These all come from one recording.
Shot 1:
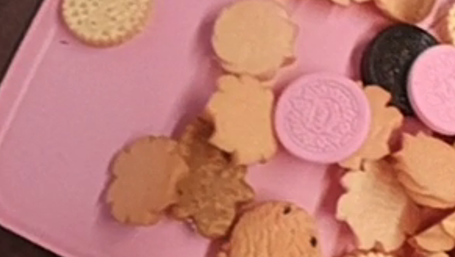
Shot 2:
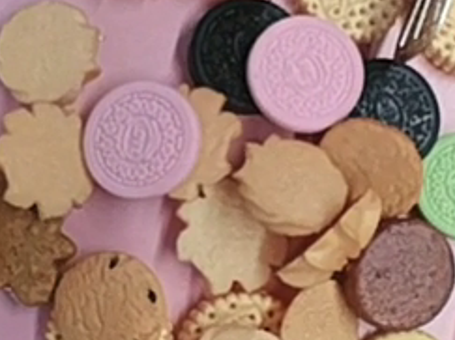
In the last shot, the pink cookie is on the right.
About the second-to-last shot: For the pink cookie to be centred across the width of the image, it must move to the left.
